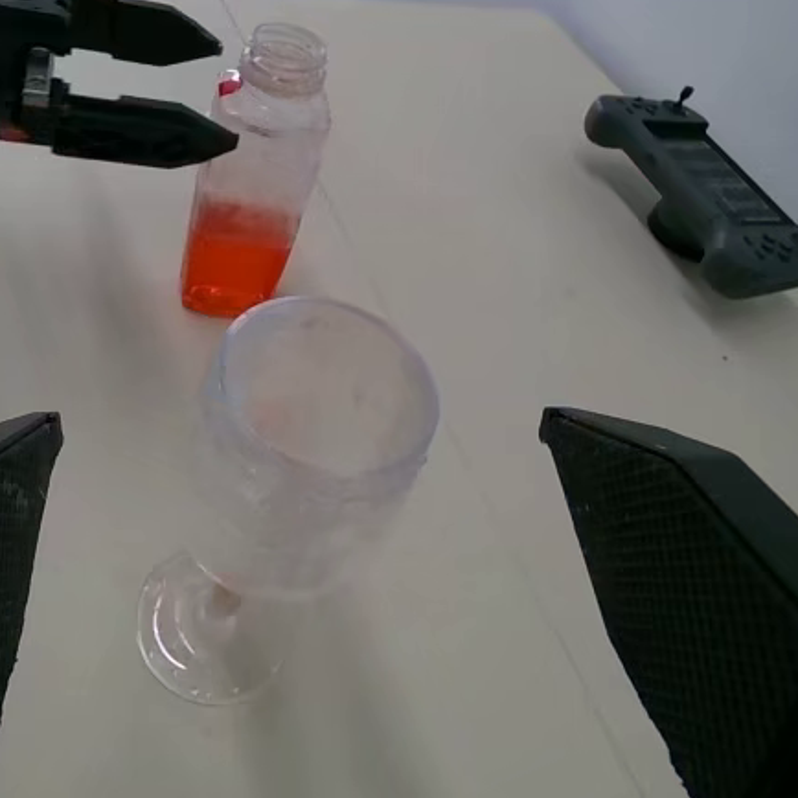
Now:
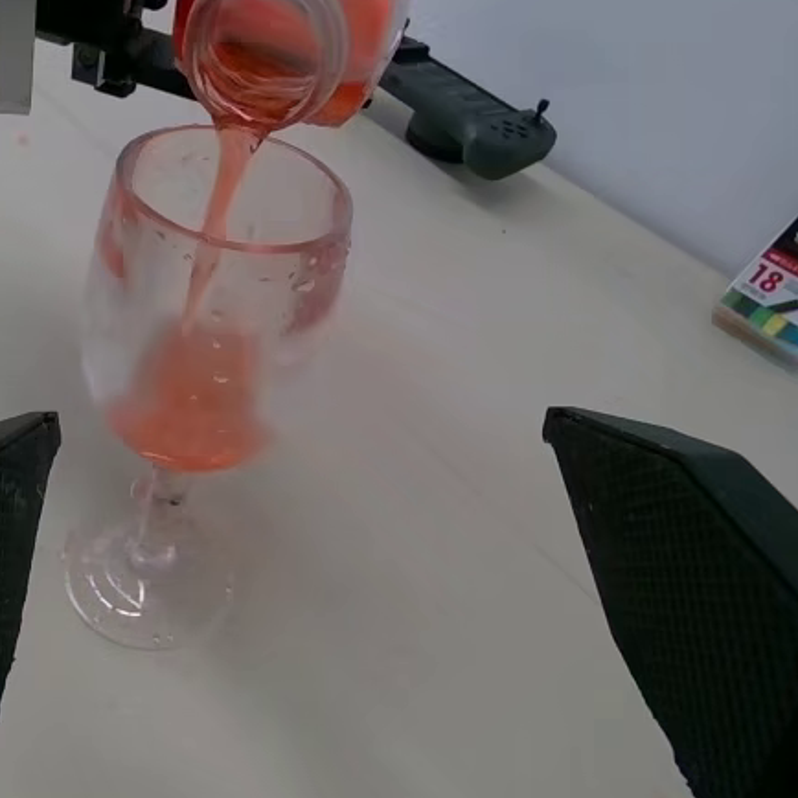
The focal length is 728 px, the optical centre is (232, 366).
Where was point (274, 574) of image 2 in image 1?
[324, 669]
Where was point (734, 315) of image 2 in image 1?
out of view
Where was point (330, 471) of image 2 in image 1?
[418, 581]
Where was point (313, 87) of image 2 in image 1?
moved
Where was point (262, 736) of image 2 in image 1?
out of view
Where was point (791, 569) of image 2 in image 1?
on the gripper
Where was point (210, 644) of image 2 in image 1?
[240, 716]
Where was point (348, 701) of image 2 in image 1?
out of view
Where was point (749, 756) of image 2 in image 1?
on the gripper
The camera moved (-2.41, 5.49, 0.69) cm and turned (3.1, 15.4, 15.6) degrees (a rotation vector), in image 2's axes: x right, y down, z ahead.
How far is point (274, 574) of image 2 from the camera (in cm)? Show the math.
Same point in image 1: (324, 669)
Lens distortion: small
Corrected for the turn = (324, 669) rotated by (-3.1, -15.4, -15.6) degrees = (214, 702)
Disparity in y = 702 - 574 = 128 px
Pixels from centre = 702 - 366 = 336 px
Depth = (focal length * move down - pixels from centre * move ahead) / disparity = (728 * 5.49 - 336 * 0.69) / 128 = (3996.72 - 231.84) / 128 = 3764.88 / 128 = 29.4 cm
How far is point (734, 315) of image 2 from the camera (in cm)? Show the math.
Same point in image 1: out of view, so can't triangulate
Depth by eye: about 50.8 cm
